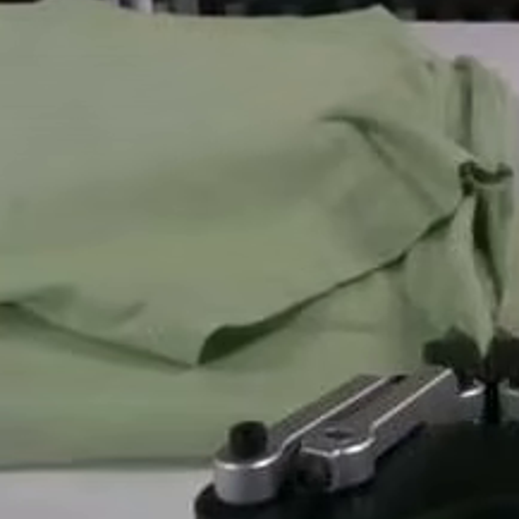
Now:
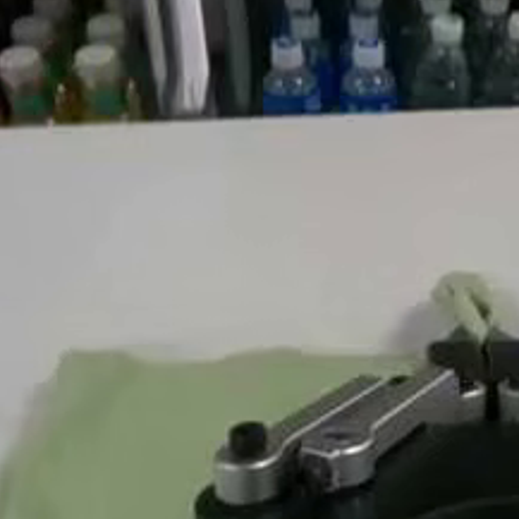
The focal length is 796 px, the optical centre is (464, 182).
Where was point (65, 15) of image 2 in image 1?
hidden
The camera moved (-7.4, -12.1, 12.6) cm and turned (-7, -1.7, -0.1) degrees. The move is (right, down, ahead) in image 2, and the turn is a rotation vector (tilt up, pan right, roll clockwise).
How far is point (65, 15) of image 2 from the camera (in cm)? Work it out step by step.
Match in image 1: hidden, so can't triangulate
Depth ≈ 83.9 cm
